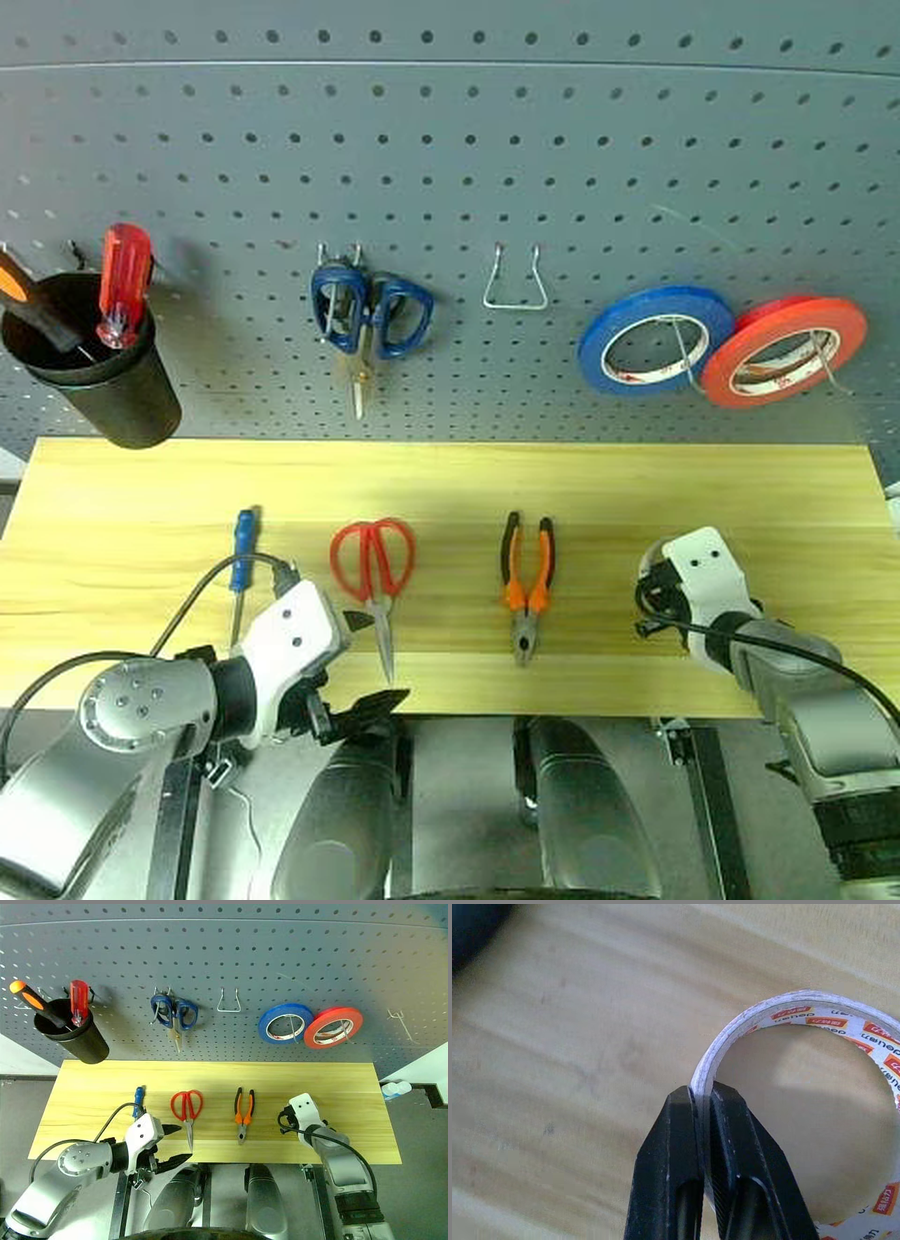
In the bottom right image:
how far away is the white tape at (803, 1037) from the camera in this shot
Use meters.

Approx. 0.115 m.

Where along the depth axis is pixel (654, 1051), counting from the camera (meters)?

Approx. 0.113 m.

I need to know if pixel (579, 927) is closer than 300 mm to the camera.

Yes.

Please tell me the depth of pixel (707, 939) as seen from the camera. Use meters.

Approx. 0.120 m.

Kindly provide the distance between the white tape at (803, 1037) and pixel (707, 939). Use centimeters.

Approx. 5.9 cm.

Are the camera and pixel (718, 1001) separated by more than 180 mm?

No.

